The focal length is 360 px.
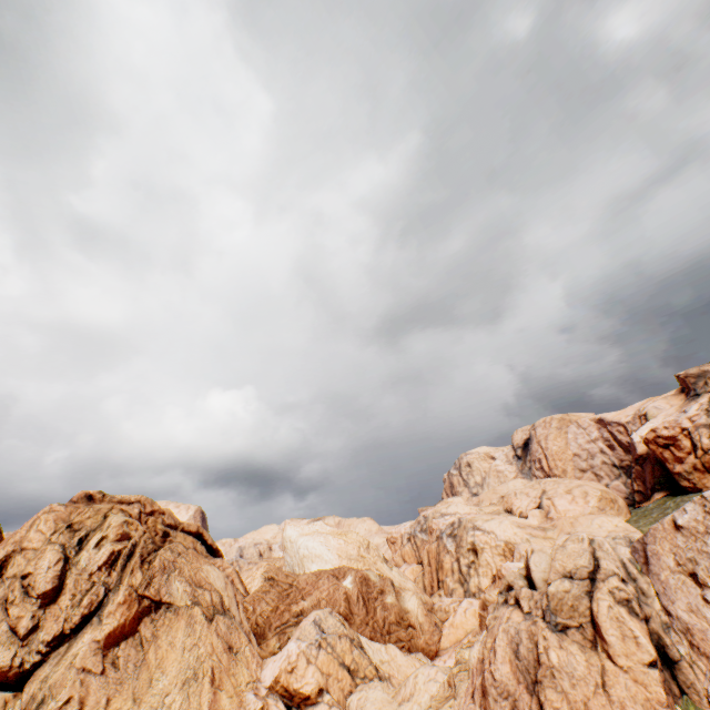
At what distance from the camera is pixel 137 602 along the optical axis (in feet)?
103

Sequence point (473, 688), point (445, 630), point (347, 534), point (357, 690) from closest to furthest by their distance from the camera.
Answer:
point (473, 688)
point (357, 690)
point (445, 630)
point (347, 534)

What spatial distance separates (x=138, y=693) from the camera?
27734 millimetres

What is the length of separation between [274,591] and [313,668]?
12465 mm

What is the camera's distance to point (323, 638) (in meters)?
35.6

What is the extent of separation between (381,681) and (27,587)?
31.6 metres

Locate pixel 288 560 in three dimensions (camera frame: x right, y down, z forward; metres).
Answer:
(-10.97, 34.20, 59.00)

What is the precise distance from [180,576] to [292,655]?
13.5m

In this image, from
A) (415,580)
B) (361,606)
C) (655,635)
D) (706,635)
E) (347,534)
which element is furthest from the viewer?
(415,580)

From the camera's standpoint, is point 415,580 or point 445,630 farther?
point 415,580

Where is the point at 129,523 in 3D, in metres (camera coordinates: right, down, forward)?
(-23.33, 17.37, 36.69)

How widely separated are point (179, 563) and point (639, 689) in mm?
38584

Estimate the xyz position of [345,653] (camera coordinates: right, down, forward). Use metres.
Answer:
(-0.94, 29.90, 35.50)

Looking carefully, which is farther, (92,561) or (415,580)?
(415,580)

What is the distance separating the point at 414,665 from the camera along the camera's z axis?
39625 millimetres

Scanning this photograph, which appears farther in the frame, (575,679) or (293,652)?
(293,652)

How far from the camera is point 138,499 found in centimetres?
4228

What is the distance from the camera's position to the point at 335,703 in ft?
102

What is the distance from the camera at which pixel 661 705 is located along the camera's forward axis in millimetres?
14445

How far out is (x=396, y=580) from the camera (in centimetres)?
5366

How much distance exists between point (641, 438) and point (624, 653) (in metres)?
76.6

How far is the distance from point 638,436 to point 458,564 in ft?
160

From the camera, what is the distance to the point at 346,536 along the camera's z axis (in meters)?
57.8
